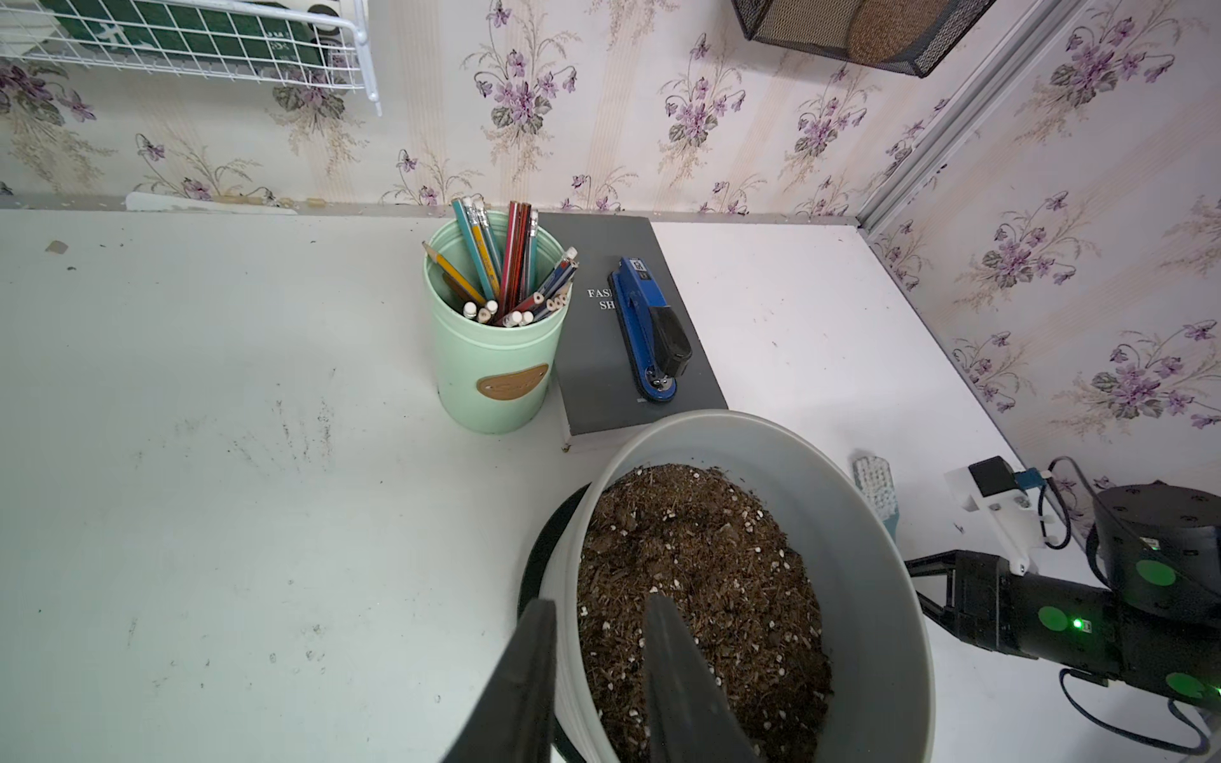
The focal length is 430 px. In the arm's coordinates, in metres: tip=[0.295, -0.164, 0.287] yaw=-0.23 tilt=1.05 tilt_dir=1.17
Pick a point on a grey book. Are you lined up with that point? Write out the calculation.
Grey book: at (608, 409)
Where the gripper would land if lowered vertically: (499, 650)
Gap right in the picture ≈ 0.074 m
Gap up in the picture ≈ 0.181 m
Picture right, in the arm's axes = (cos(yaw), sin(yaw)) = (cos(-0.23), sin(-0.23)) = (0.974, -0.228)
Picture up, in the arm's axes = (-sin(yaw), cos(yaw)) = (0.228, 0.974)
Move = gap right × picture right + gap up × picture up = 0.074 × (0.974, -0.228) + 0.181 × (0.228, 0.974) = (0.113, 0.159) m
Target = tip + move = (0.295, -0.164) + (0.113, 0.159) = (0.408, -0.005) m
Distance to move = √(0.113² + 0.159²) = 0.195 m
Lined up (within 0.02 m)? 0.195 ≥ 0.02, so no
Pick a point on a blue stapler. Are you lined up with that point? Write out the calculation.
Blue stapler: at (655, 337)
Where the gripper would land if lowered vertically: (499, 650)
Gap right in the picture ≈ 0.107 m
Gap up in the picture ≈ 0.232 m
Picture right, in the arm's axes = (cos(yaw), sin(yaw)) = (cos(-0.23), sin(-0.23)) = (0.974, -0.228)
Picture up, in the arm's axes = (-sin(yaw), cos(yaw)) = (0.228, 0.974)
Move = gap right × picture right + gap up × picture up = 0.107 × (0.974, -0.228) + 0.232 × (0.228, 0.974) = (0.157, 0.202) m
Target = tip + move = (0.295, -0.164) + (0.157, 0.202) = (0.452, 0.038) m
Distance to move = √(0.157² + 0.202²) = 0.256 m
Lined up (within 0.02 m)? 0.256 ≥ 0.02, so no
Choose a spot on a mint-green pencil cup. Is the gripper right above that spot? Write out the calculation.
Mint-green pencil cup: at (493, 364)
Where the gripper would land if lowered vertically: (499, 650)
Gap right in the picture ≈ -0.033 m
Gap up in the picture ≈ 0.162 m
Picture right, in the arm's axes = (cos(yaw), sin(yaw)) = (cos(-0.23), sin(-0.23)) = (0.974, -0.228)
Picture up, in the arm's axes = (-sin(yaw), cos(yaw)) = (0.228, 0.974)
Move = gap right × picture right + gap up × picture up = -0.033 × (0.974, -0.228) + 0.162 × (0.228, 0.974) = (0.005, 0.165) m
Target = tip + move = (0.295, -0.164) + (0.005, 0.165) = (0.300, 0.001) m
Distance to move = √(0.005² + 0.165²) = 0.165 m
Lined up (within 0.02 m)? 0.165 ≥ 0.02, so no
